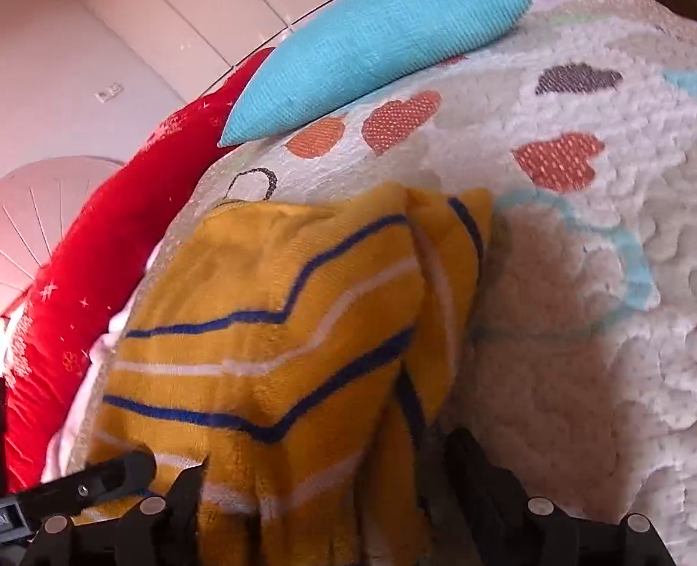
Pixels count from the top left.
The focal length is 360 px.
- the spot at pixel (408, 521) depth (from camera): 0.084 m
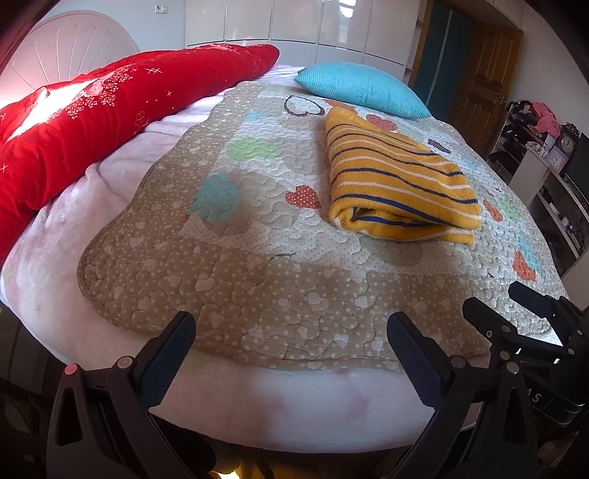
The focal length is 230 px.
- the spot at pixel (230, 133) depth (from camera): 0.365 m
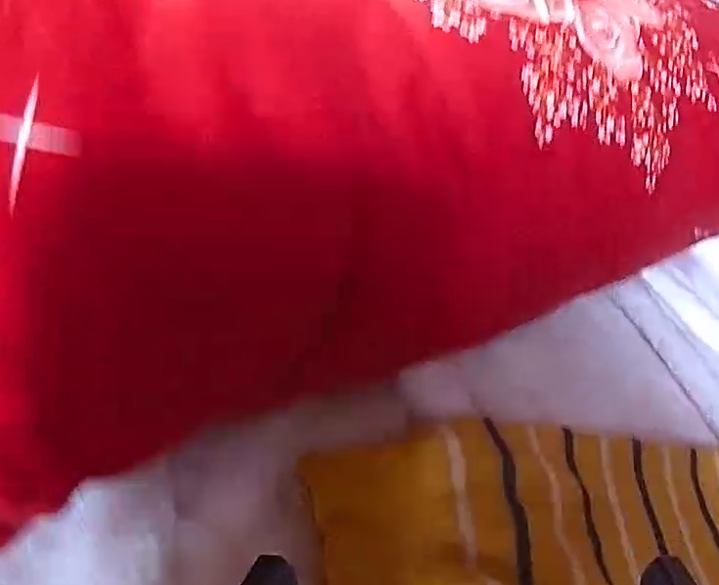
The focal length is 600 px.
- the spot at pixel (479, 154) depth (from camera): 0.183 m
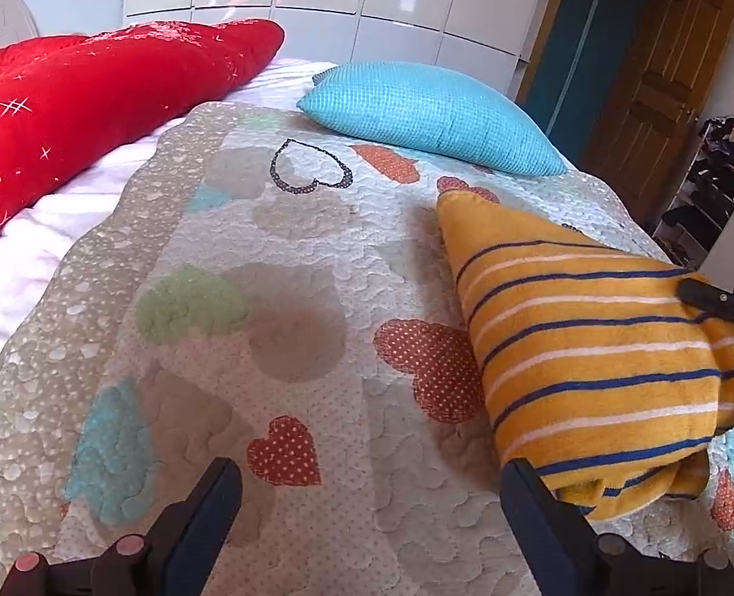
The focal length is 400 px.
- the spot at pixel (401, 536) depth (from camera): 0.178 m
